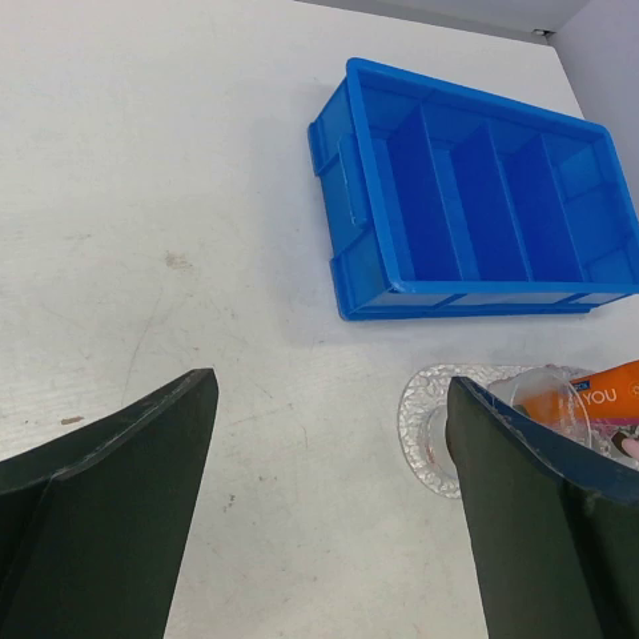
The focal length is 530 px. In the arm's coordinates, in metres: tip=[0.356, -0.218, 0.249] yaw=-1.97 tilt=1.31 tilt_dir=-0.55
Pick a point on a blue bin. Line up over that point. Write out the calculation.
Blue bin: pixel (475, 203)
Going straight down, the gripper lands at: (161, 467)
Gap right in the image ≈ 0.260 m
Gap up in the image ≈ 0.273 m
Image right, in the arm's axes = (cos(yaw), sin(yaw)) = (cos(-1.97), sin(-1.97)) = (-0.389, -0.921)
Image up, in the arm's axes = (-sin(yaw), cos(yaw)) = (0.921, -0.389)
Move = gap right × image right + gap up × image up = 0.260 × (-0.389, -0.921) + 0.273 × (0.921, -0.389) = (0.150, -0.346) m
Goal = tip + move = (0.356, -0.218) + (0.150, -0.346) = (0.506, -0.564) m
Distance to move = √(0.150² + (-0.346)²) = 0.377 m
Lined up already (within 0.02 m)? 0.377 ≥ 0.02, so no
